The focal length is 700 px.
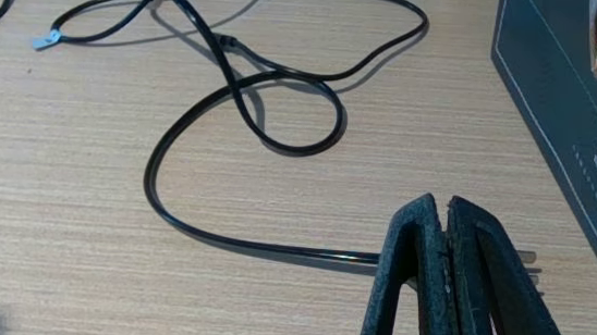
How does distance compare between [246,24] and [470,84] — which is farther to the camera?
[246,24]

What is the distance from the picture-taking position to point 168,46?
440 mm

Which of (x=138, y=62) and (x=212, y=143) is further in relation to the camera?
(x=138, y=62)

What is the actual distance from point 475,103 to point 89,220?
201 mm

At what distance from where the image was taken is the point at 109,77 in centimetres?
41.9

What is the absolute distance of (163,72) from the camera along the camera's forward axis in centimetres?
42.0

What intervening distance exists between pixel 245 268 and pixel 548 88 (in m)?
0.159

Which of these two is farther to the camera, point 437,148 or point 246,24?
point 246,24

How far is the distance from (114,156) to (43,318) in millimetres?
100

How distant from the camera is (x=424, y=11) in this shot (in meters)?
0.449

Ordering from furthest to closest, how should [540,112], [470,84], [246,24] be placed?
[246,24], [470,84], [540,112]

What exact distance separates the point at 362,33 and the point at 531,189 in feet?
0.523

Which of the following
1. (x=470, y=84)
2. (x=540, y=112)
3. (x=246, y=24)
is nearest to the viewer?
(x=540, y=112)

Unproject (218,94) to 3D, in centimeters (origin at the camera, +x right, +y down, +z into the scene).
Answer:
(-4.2, -3.9, 39.8)

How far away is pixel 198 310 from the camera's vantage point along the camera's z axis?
0.288 meters

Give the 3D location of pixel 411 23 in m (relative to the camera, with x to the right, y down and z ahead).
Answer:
(0.070, -0.088, 0.441)

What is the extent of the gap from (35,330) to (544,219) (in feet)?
0.715

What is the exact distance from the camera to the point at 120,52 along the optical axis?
43.6cm

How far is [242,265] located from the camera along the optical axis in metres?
0.304

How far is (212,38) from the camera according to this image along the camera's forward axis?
0.430 metres

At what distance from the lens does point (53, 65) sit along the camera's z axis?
0.430 m

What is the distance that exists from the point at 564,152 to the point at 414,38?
14.5 centimetres

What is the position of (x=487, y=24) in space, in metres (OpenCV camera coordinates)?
(0.116, -0.087, 0.433)
